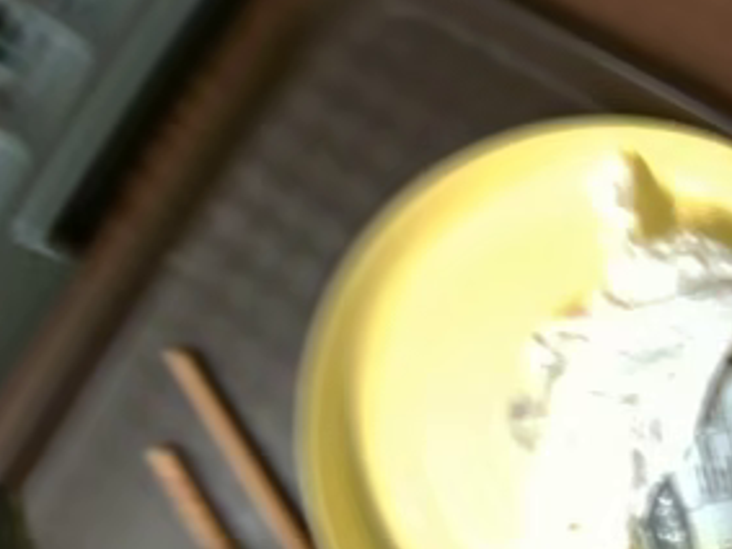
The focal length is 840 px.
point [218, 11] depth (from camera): 319 mm.
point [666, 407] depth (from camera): 224 mm.
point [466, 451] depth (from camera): 272 mm.
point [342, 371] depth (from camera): 282 mm.
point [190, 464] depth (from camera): 308 mm.
